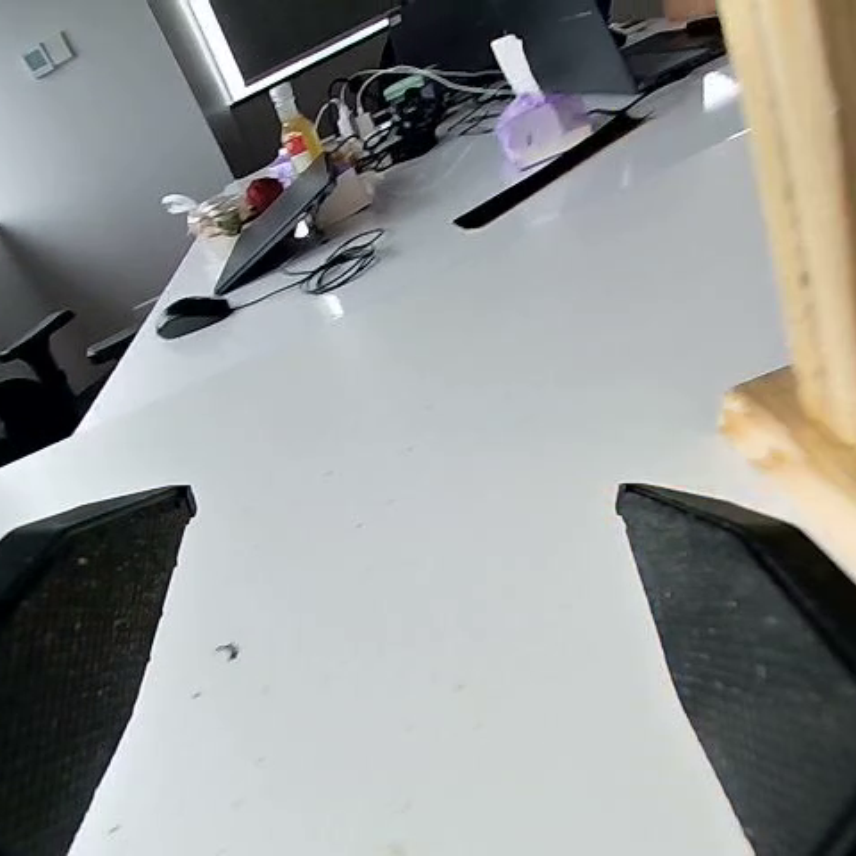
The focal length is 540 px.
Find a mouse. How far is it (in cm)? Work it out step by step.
Pixel: (191, 312)
Endpoints: (157, 326), (225, 300)
Apparent size = sqrt((225 - 157)^2 + (326 - 300)^2) = 73 px
Physical size ≈ 10.6 cm
Distance from the camera = focal length * physical size / apparent size = 540 * 10.6 / 73 = 78.4 cm
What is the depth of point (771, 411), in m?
0.22
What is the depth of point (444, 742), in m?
0.20
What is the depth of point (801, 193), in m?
0.15
